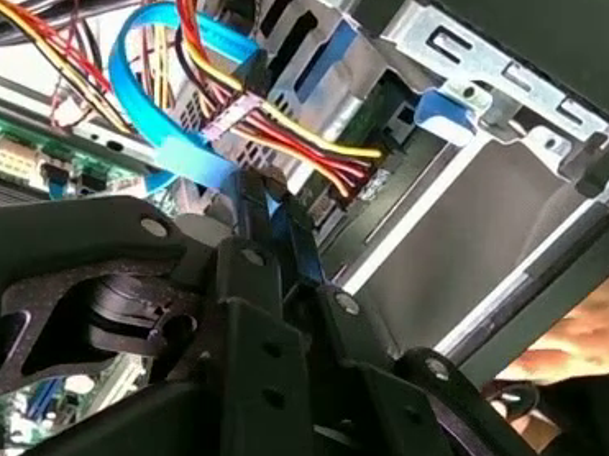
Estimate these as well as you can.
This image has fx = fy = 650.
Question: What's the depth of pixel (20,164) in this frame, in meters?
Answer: about 0.305 meters

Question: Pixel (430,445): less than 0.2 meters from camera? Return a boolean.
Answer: true

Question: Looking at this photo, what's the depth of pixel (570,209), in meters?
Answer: about 0.218 meters

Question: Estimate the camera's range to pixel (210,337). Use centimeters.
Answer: about 9.6 centimeters

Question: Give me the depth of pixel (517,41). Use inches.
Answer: about 6.5 inches

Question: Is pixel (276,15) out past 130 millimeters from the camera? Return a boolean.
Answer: true

